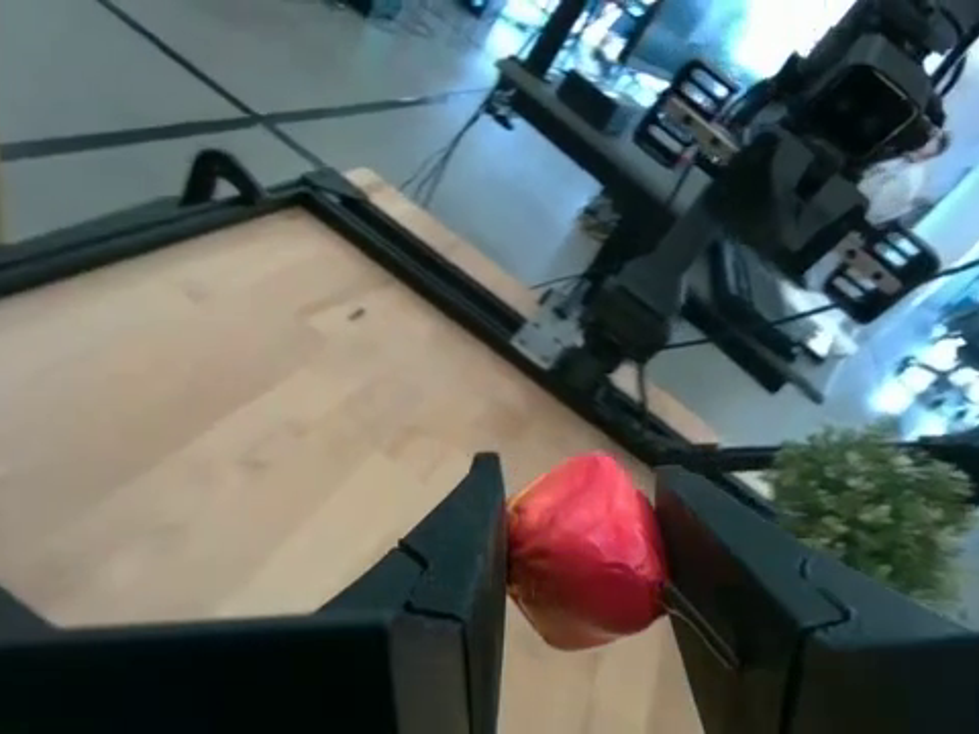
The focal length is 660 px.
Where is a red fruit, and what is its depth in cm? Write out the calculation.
Position in the image: (584, 549)
Opposite edges: (553, 469), (610, 641)
Size in the image = √((610 − 553)² + (641 − 469)²) = 181 px
True size ≈ 2.6 cm
Depth = focal length × true size / size in the image = 660 × 2.6 / 181 = 9.5 cm
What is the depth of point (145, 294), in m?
0.511
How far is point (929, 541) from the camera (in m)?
0.517
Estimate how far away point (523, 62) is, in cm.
117.8
